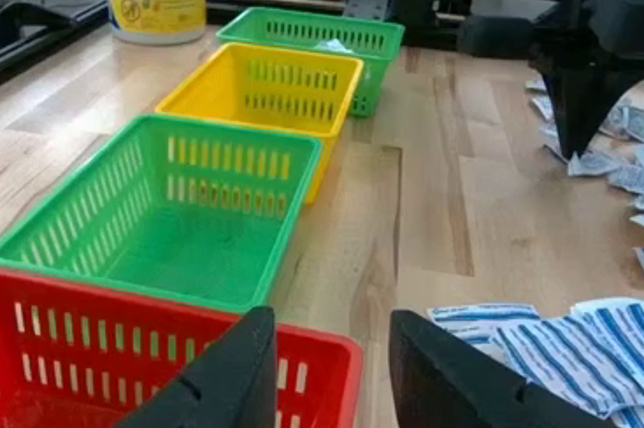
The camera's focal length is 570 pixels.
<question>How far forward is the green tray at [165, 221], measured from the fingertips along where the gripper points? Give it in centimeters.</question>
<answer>I'd say 25.6 cm.</answer>
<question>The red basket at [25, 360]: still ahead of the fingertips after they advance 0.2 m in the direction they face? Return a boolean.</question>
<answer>false</answer>
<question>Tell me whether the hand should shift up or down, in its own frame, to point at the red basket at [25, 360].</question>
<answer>It's down.</answer>
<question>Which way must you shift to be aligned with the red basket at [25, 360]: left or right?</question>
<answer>My answer: left.</answer>
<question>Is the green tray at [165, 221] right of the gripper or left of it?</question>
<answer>Confirmed: left.</answer>
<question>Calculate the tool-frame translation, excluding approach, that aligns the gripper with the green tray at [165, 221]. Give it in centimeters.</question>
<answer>Go 8.9 cm to the left and 6.4 cm down.</answer>
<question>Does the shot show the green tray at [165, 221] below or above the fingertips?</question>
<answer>The green tray at [165, 221] appears above the fingertips in the shot.</answer>
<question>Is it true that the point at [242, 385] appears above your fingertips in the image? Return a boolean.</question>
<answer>False.</answer>
